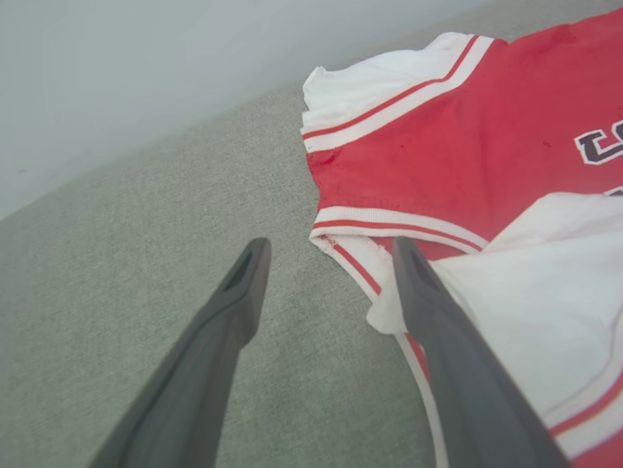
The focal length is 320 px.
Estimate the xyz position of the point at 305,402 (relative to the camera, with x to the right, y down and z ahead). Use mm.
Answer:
(-2, 77, 148)

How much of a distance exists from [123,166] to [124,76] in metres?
0.186

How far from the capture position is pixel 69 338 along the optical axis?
20.5 cm

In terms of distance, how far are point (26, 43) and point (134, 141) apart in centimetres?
15.9

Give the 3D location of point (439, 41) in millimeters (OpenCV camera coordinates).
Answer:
(97, -148, 228)

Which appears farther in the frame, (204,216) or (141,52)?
(141,52)

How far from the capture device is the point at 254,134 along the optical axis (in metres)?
0.268

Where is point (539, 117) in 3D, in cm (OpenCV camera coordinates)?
(14.7, -7.5, 18.7)

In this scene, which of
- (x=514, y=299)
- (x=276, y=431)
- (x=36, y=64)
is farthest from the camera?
(x=36, y=64)

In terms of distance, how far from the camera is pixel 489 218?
16.2 centimetres

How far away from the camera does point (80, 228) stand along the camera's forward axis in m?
0.263

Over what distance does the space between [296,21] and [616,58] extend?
359 mm

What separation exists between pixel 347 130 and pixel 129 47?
1.110 feet

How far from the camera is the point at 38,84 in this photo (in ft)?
1.295

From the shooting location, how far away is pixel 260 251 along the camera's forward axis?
3.82 inches

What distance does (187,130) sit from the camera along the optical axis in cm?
30.8

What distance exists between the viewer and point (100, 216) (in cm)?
26.3

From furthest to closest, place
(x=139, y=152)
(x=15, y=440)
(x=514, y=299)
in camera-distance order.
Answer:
(x=139, y=152) → (x=15, y=440) → (x=514, y=299)

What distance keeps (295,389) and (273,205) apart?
112 millimetres

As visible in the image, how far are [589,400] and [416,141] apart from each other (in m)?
0.156

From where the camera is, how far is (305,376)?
0.153 meters

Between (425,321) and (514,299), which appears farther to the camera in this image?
(514,299)

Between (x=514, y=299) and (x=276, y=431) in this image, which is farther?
(x=276, y=431)
